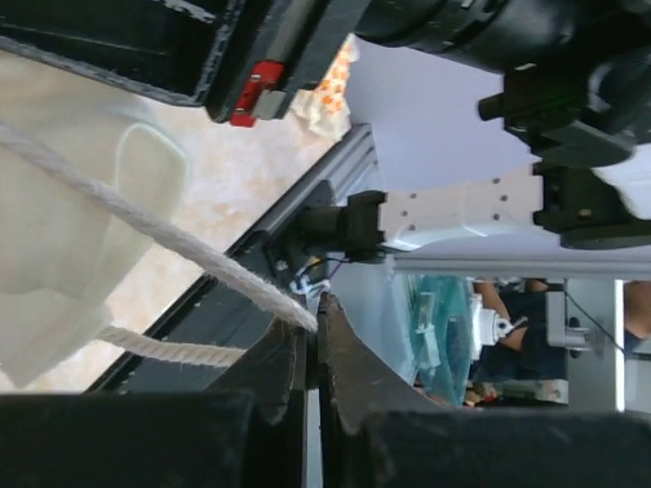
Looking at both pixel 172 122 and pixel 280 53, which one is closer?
pixel 280 53

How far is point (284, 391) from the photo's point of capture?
77 mm

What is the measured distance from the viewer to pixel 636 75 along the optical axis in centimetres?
18.9

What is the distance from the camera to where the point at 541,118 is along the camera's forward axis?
0.20 metres

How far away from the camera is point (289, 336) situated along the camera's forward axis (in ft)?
0.35

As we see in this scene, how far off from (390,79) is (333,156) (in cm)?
18.2

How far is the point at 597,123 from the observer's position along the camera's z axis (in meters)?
0.19

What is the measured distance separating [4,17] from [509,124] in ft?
0.57

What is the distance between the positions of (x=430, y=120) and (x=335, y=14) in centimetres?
80.5

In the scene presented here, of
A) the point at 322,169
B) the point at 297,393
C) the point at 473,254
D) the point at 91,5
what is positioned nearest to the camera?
the point at 297,393

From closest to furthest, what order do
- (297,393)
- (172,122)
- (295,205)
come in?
(297,393) < (172,122) < (295,205)

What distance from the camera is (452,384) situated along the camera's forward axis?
50.20 inches

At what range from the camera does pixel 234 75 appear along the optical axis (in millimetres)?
118

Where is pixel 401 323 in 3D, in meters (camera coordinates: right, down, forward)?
(0.164, 0.172, 1.103)

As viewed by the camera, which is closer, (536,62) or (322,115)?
(536,62)

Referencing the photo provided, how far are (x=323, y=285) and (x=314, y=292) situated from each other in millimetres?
31

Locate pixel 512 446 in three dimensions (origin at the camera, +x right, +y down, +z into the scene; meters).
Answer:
(0.012, 0.013, 0.032)

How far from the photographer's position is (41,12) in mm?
106

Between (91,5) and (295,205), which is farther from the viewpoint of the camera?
(295,205)

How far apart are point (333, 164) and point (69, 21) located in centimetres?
69.6

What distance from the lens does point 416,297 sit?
3.897 ft

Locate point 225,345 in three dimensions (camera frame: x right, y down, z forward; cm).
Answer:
(-10.9, 11.0, 54.5)

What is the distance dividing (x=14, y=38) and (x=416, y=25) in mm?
103
